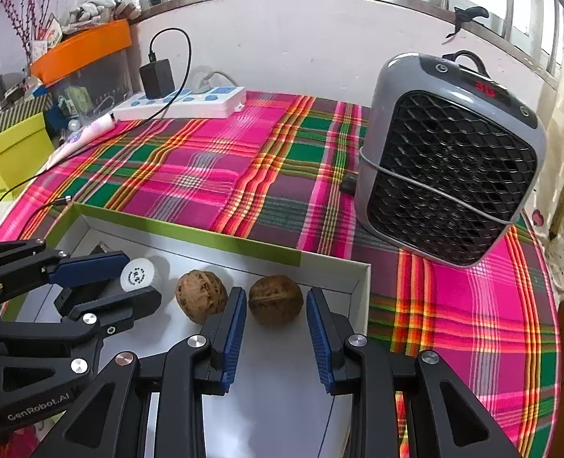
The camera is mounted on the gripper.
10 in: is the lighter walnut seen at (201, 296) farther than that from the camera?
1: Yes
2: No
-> 2
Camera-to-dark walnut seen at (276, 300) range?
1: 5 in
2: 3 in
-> 1
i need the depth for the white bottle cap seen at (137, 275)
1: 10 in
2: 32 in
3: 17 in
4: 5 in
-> 4
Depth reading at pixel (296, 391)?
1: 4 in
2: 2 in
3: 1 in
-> 1
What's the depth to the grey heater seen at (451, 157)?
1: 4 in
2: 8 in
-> 1
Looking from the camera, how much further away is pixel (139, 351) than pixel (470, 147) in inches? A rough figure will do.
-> 1 in
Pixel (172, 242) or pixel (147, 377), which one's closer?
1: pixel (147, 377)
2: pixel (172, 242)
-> 1
